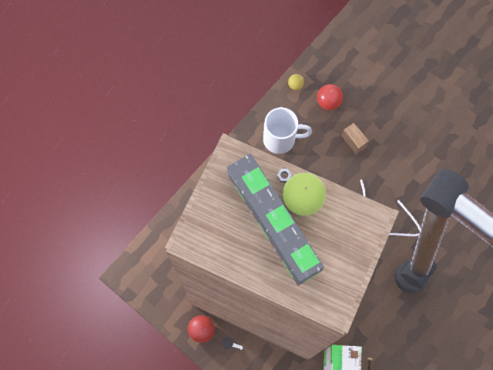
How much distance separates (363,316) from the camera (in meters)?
1.70

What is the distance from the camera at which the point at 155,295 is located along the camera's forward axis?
1712mm

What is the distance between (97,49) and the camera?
9.364 ft

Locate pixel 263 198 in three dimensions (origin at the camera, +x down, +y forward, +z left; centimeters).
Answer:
(2.0, 109.6, -2.5)

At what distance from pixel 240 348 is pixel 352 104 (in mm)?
659

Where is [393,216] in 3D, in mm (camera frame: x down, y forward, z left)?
(48, 1131, -225)

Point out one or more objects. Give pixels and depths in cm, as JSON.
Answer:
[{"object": "key", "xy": [229, 343], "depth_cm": 168.0}, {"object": "block", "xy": [354, 138], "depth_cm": 178.1}]

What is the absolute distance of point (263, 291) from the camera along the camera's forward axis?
43.19 inches

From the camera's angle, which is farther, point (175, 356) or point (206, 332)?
point (175, 356)

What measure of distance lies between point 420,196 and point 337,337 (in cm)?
74.0

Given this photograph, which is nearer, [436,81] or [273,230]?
[273,230]

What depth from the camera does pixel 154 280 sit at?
1722mm

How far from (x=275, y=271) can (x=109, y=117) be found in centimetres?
180.0

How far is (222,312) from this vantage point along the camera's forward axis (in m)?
1.56

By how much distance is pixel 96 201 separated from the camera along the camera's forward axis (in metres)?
2.68

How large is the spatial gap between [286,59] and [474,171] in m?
1.21

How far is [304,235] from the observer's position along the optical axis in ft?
3.68

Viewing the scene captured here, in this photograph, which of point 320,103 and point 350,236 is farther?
point 320,103
